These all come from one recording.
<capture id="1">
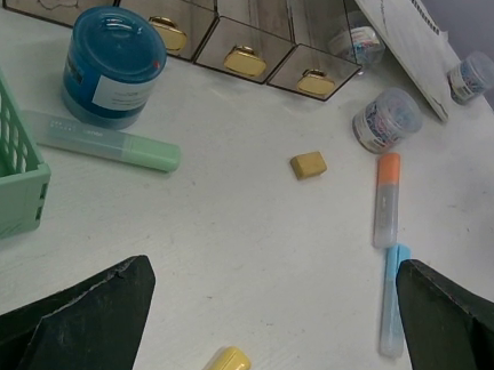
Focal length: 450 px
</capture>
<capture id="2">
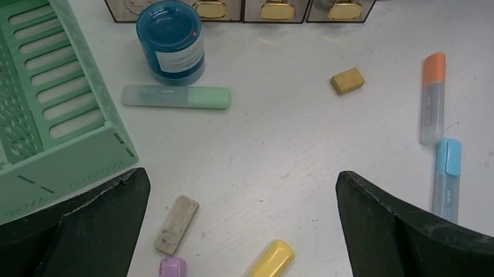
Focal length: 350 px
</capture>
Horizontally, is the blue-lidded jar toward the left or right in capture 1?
left

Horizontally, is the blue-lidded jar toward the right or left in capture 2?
left

